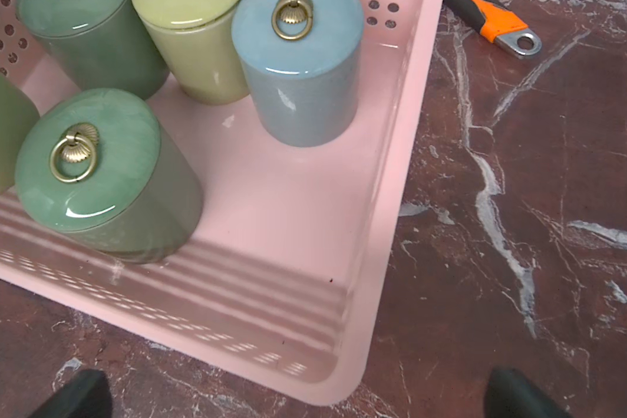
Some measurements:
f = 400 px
Q1. How far forward must the end effector still travel before its fingertips draw even with the pink basket at (263, 298) (metres)?
A1. approximately 0.132 metres

Q2. My fingers vs the green canister at (106, 175): how far apart, left to right (metres)?
A2. left by 0.097 metres

Q3. gripper has to go left to reach the pink basket at (263, 298)? Answer yes or no.
A3. yes

